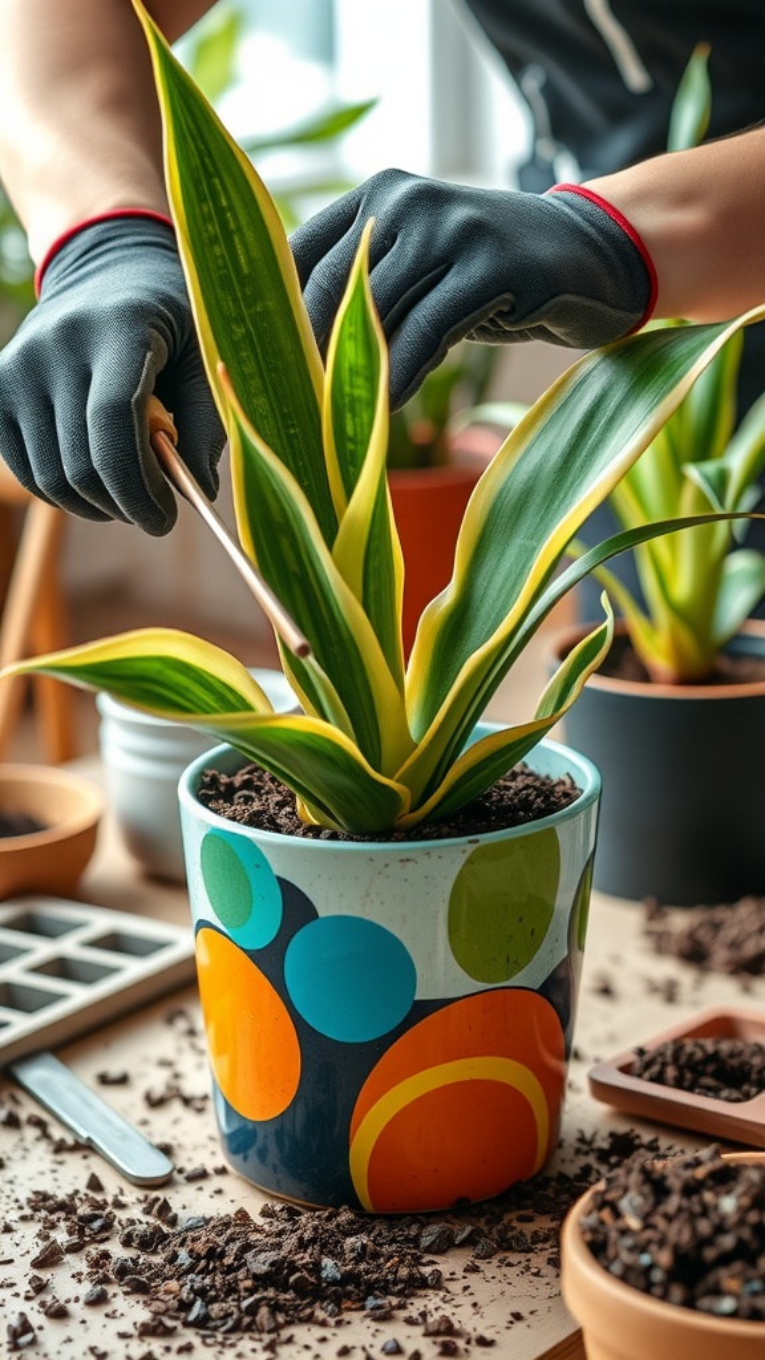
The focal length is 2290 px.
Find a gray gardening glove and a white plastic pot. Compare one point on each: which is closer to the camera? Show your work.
Gray gardening glove: at (476, 268), depth ≈ 93.8 cm
White plastic pot: at (158, 774), depth ≈ 123.1 cm
Depths: 93.8 < 123.1
Closer: gray gardening glove
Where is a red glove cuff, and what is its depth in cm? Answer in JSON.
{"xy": [627, 233], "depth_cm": 97.6}
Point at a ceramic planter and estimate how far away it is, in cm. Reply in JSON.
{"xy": [389, 998], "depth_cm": 89.1}
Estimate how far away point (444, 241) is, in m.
0.94
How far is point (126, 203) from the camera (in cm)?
110.8
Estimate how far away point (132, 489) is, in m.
0.97
